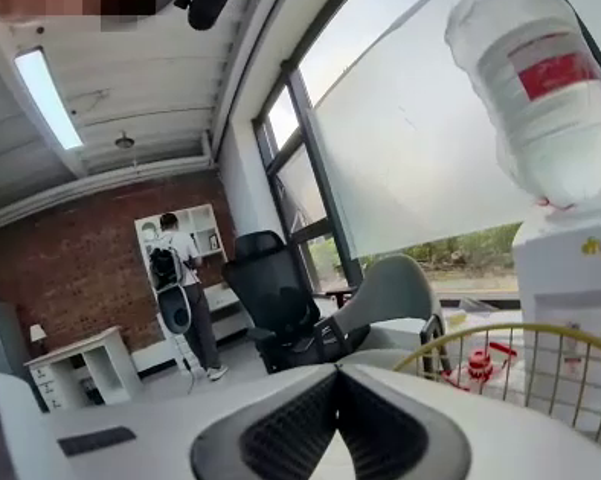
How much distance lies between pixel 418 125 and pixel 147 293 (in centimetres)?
351.4

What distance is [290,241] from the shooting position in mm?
2629

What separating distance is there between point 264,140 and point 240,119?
0.391 m

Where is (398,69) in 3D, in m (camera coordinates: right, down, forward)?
(0.503, -0.946, 1.030)

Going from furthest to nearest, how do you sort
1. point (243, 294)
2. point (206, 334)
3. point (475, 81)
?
point (206, 334), point (243, 294), point (475, 81)

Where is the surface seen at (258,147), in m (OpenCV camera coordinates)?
(-0.507, -1.094, 2.646)

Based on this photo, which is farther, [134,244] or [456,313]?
[134,244]

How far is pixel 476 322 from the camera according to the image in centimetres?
75.9

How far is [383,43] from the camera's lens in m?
1.049

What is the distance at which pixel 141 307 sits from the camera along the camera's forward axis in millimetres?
2803

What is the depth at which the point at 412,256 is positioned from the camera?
4.298 feet

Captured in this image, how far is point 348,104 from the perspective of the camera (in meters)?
1.424

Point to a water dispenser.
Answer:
[598,281]

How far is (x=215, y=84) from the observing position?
222.2cm

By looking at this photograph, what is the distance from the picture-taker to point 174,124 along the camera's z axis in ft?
8.657

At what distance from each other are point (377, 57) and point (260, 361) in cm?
274.7

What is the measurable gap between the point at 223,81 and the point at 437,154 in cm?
224.4

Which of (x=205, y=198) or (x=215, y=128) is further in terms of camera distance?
(x=205, y=198)
